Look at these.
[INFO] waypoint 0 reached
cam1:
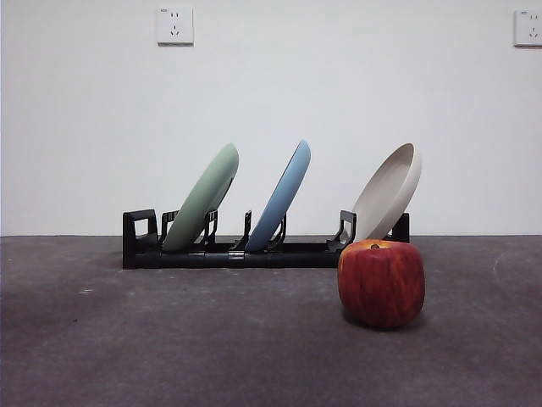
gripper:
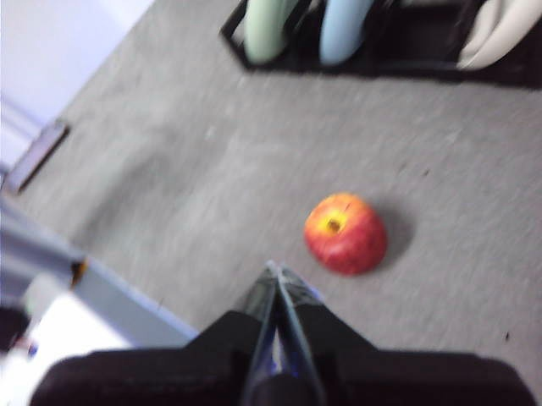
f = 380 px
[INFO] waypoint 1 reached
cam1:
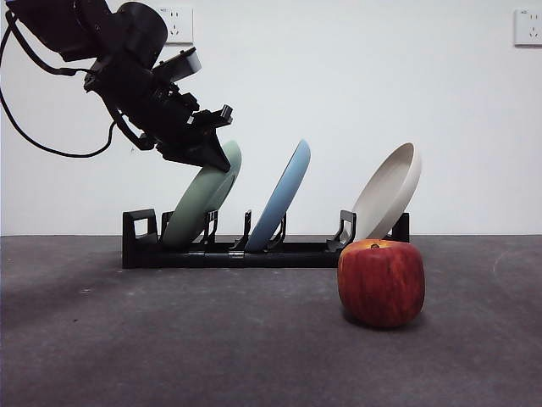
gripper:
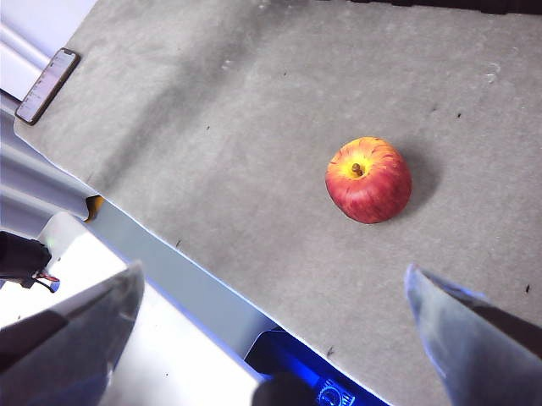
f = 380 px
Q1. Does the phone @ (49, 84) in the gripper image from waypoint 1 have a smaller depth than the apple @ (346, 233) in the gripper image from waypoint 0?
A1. no

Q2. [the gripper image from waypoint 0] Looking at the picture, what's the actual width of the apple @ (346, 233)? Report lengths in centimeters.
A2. 7.5 cm

